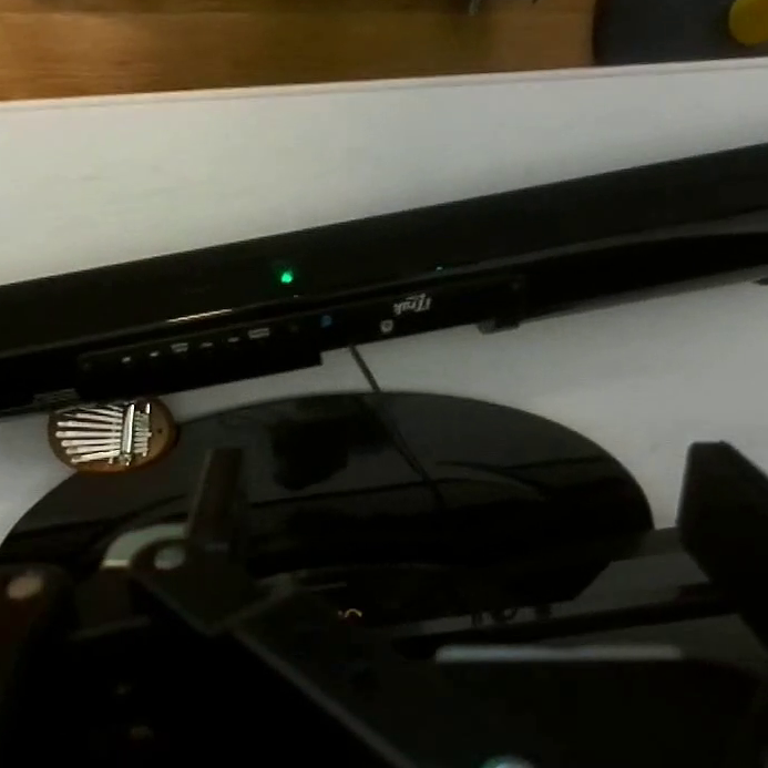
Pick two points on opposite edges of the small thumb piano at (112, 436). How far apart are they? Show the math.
Physical size ≈ 7.1 cm
Endpoints: (50, 443), (177, 429)
Apparent size = √((177 − 50)² + (443 − 429)²) = 128 px
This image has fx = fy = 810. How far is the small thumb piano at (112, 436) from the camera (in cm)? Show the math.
Distance from the camera = focal length × physical size ÷ apparent size = 810 × 7.1 ÷ 128 = 44.9 cm
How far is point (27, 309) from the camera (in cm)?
41.2
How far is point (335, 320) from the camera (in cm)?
39.1
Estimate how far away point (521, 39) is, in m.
1.059
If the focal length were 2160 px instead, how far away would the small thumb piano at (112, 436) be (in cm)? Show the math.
Distance from the camera = focal length × physical size ÷ apparent size = 2160 × 7.1 ÷ 128 = 119.8 cm
